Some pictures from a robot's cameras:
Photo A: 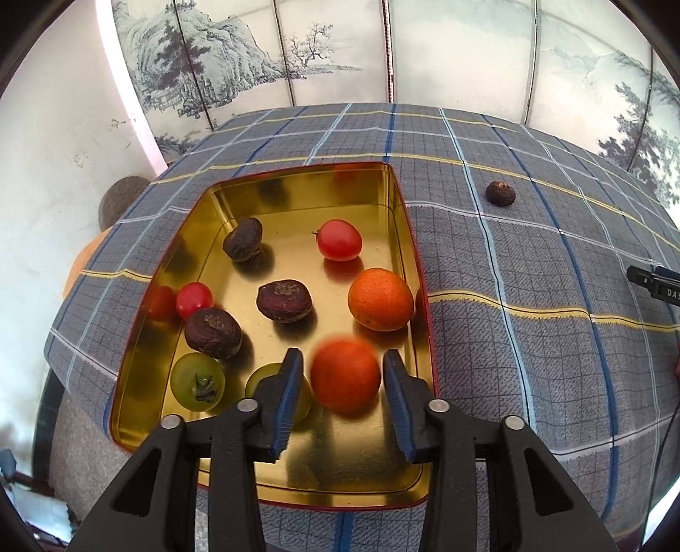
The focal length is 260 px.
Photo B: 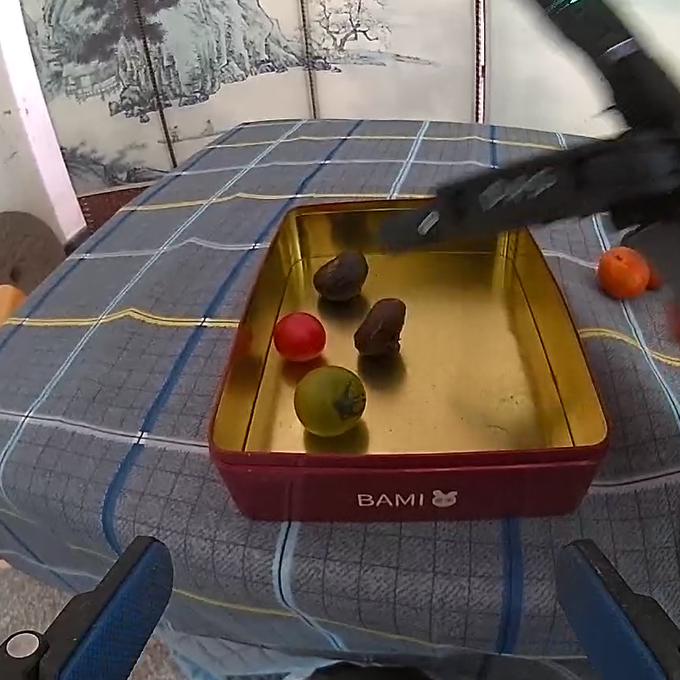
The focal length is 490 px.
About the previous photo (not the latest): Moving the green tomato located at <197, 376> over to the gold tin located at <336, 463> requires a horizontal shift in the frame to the right.
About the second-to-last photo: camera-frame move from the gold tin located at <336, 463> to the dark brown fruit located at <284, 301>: 3.2 centimetres left, 8.9 centimetres up and 3.7 centimetres forward
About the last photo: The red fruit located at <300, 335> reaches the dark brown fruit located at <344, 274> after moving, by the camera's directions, 2.4 centimetres right, 4.8 centimetres up and 4.2 centimetres forward.
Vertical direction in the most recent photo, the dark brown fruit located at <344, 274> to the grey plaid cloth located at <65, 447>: down.
